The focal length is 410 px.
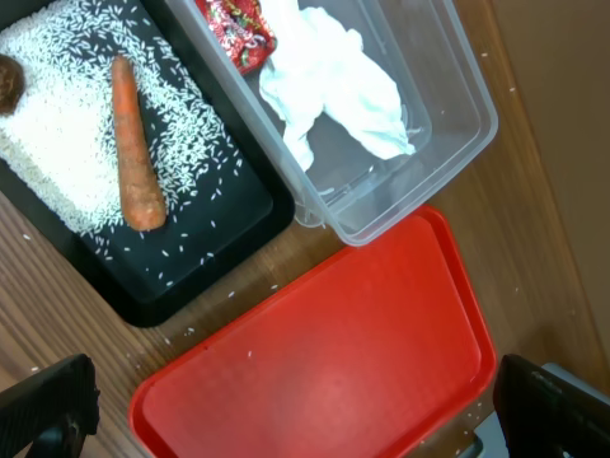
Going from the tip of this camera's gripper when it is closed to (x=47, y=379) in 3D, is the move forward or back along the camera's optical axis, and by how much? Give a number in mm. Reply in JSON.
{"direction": "back", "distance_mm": 18}

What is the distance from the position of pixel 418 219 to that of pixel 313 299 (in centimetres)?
15.6

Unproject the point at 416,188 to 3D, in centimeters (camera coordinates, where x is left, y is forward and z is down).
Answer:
(-9.6, 36.0, -3.5)

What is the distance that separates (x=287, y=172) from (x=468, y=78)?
17.8 centimetres

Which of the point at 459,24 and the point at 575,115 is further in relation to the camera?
the point at 575,115

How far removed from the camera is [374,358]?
0.505 m

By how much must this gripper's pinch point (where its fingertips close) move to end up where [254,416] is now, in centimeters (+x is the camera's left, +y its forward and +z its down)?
(5.4, 36.6, 17.7)

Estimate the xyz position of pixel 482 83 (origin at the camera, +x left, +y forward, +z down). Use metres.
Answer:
(-0.155, 0.361, -0.127)

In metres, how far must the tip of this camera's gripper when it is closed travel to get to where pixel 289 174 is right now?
0.278

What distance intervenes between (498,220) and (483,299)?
107 millimetres

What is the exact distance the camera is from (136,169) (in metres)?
0.340

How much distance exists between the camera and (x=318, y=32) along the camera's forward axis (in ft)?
1.173

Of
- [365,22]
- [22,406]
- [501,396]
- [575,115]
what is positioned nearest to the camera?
[22,406]

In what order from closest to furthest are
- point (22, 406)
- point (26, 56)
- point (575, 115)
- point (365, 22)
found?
point (22, 406) → point (26, 56) → point (365, 22) → point (575, 115)

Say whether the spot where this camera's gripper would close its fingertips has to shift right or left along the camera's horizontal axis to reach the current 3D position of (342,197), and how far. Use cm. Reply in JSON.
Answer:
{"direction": "right", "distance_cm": 4.2}

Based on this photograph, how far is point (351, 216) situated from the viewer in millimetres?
400

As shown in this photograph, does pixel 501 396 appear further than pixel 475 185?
No

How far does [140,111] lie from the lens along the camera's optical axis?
35.9 centimetres

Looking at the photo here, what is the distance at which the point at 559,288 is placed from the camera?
0.603 m

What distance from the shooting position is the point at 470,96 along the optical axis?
0.366 m

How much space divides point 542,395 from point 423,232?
16.83 inches

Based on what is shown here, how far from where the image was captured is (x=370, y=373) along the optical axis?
508mm

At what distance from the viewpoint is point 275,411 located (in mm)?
470

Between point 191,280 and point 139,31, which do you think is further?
point 191,280

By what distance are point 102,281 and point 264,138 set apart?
0.197 m

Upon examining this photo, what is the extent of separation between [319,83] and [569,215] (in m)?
0.406

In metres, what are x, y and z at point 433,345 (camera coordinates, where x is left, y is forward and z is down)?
(-0.167, 0.535, 0.151)
